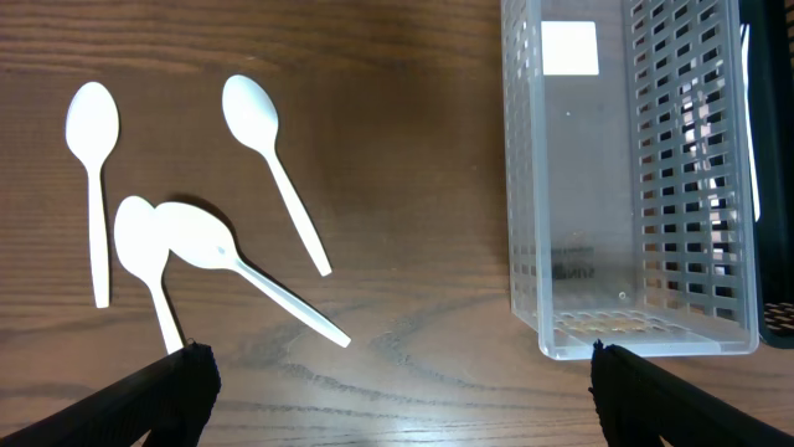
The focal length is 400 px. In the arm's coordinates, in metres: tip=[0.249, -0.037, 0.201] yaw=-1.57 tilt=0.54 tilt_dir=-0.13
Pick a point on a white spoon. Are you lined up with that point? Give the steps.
White spoon: at (92, 117)
Going straight down, the gripper lands at: (376, 291)
Offset right in the picture ≈ -0.215 m
Offset up in the picture ≈ 0.128 m
Picture right, in the arm's axes = (cos(yaw), sin(yaw)) = (cos(-1.57), sin(-1.57)) = (0.001, -1.000)
Picture up, in the arm's axes = (-sin(yaw), cos(yaw)) = (1.000, 0.001)
Move = offset right · picture right + offset up · picture up = -0.215 · (0.001, -1.000) + 0.128 · (1.000, 0.001) = (0.128, 0.215) m
Goal = tip + move = (0.249, -0.037) + (0.128, 0.215) = (0.377, 0.178) m
Length of the move = √(0.128² + 0.215²) = 0.250 m
Lined up (within 0.02 m)? 0.250 ≥ 0.02, so no
